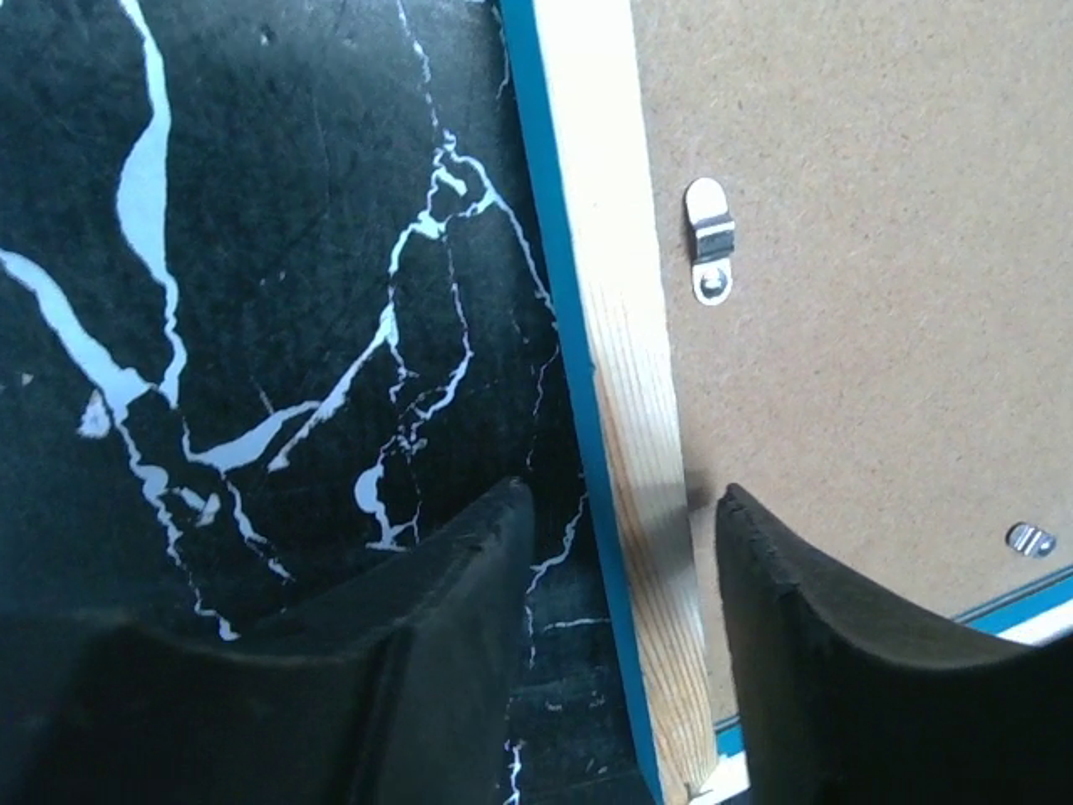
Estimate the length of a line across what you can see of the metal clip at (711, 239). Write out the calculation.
Real size ~ 2.4 cm
Edges: (706, 177), (718, 304)
Apparent size = sqrt((718 - 706)**2 + (304 - 177)**2) = 128 px
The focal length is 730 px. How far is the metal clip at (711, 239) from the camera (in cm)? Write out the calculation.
Distance from the camera = focal length * real size / apparent size = 730 * 2.4 / 128 = 13.7 cm
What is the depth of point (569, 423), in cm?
14.8
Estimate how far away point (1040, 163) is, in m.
0.159
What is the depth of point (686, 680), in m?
0.174
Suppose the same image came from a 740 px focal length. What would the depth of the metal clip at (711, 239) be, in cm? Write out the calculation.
Distance from the camera = focal length * real size / apparent size = 740 * 2.4 / 128 = 13.9 cm
